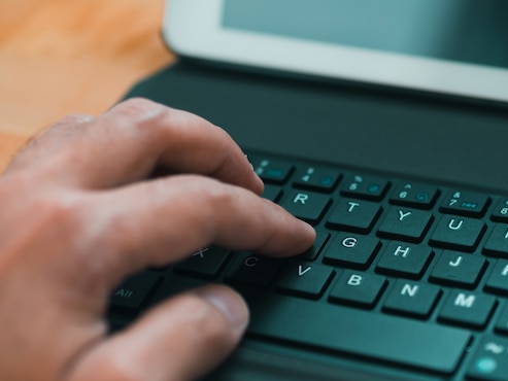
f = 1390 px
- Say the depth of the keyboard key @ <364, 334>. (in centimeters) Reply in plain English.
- The z-distance from the camera to the keyboard key @ <364, 334> is 41.3 cm.
